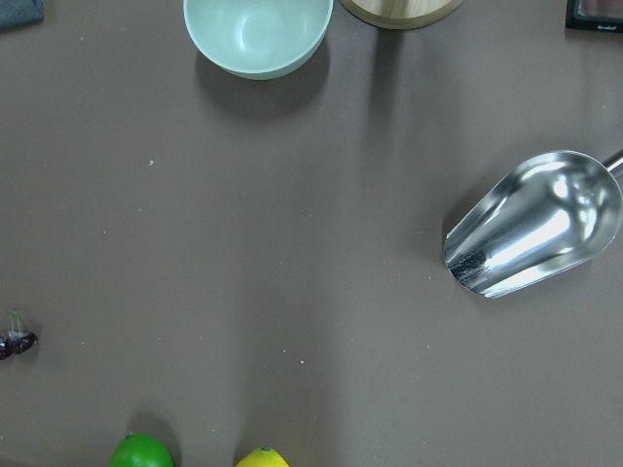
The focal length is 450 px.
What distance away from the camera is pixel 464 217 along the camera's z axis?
1.311ft

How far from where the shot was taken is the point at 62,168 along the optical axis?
46.5cm

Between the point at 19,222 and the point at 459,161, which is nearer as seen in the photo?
the point at 459,161

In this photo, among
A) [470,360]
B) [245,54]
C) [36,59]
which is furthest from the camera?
[36,59]

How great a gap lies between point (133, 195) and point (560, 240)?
40.2 centimetres

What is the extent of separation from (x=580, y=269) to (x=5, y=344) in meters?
0.551

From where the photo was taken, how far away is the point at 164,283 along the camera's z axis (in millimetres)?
445

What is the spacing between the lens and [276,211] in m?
0.440

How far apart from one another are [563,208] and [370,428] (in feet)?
0.854

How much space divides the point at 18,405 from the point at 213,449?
8.06 inches

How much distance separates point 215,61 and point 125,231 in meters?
0.190

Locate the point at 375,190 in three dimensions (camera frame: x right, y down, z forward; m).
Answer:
(0.060, -0.040, 0.432)

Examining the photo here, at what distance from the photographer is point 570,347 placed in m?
0.404

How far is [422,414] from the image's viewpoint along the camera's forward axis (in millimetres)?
412

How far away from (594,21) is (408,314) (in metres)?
0.319

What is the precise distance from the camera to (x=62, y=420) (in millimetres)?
445

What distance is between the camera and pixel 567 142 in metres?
0.418

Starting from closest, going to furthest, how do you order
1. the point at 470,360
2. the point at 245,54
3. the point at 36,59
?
1. the point at 470,360
2. the point at 245,54
3. the point at 36,59

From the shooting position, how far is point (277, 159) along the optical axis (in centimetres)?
44.4

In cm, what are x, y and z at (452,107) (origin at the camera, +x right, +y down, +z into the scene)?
(13.3, -11.9, 43.0)

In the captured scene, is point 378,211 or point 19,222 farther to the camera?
point 19,222

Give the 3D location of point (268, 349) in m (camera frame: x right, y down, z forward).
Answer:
(-0.043, 0.113, 0.430)

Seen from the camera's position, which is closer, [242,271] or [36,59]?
[242,271]
